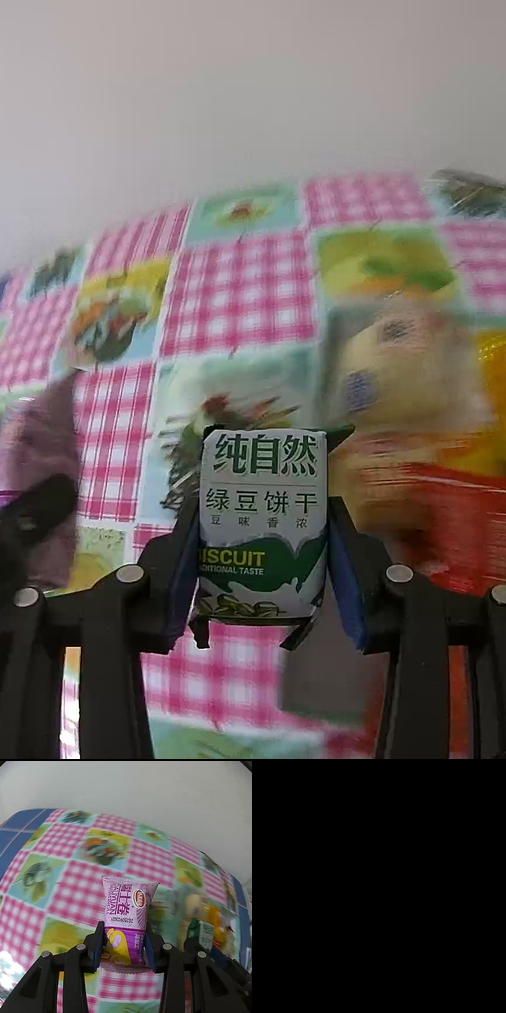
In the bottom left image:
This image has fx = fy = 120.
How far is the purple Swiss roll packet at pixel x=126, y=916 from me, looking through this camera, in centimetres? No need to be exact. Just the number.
10
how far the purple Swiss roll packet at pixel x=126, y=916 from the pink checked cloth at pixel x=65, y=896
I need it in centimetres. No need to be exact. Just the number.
15
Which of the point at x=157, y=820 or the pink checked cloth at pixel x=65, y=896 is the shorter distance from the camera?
pink checked cloth at pixel x=65, y=896
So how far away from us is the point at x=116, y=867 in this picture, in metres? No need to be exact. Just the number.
0.26
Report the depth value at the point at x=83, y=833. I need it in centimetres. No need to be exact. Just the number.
28
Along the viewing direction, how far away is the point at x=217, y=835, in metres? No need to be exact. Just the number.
0.32
